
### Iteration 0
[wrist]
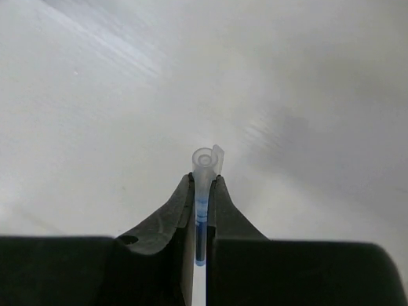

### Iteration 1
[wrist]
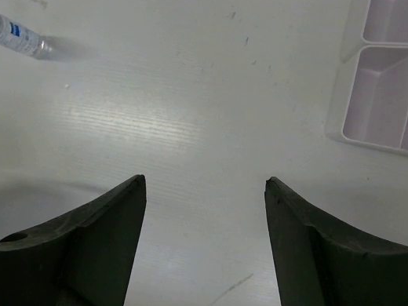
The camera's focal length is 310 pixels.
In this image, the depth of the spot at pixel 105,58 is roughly 16 in.
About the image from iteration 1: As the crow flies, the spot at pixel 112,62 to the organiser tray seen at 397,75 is 13 in.
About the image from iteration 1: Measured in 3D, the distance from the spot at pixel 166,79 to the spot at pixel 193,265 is 9 in.
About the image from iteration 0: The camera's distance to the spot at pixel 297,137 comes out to 8 in.
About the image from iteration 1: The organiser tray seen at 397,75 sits 12 in from the camera.
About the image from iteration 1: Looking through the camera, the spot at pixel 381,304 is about 2 in away.
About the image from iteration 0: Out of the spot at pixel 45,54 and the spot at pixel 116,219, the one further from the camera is the spot at pixel 116,219.
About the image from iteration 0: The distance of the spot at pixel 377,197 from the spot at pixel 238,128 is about 5 in.
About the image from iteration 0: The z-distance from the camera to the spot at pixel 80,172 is 11 in.
